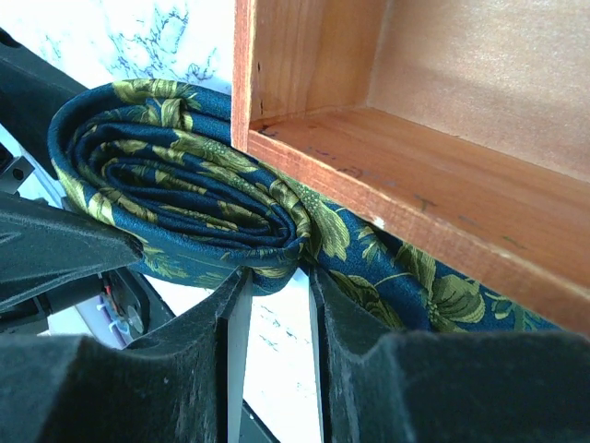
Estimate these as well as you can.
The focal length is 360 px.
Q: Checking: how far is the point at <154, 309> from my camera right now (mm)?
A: approximately 337 mm
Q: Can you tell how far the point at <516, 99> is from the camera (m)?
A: approximately 0.081 m
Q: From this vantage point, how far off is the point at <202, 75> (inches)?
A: approximately 6.6 in
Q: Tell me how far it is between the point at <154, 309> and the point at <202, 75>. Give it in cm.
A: approximately 24.3 cm
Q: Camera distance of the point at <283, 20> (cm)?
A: approximately 7.4 cm
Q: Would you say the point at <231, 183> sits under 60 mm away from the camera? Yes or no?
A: no
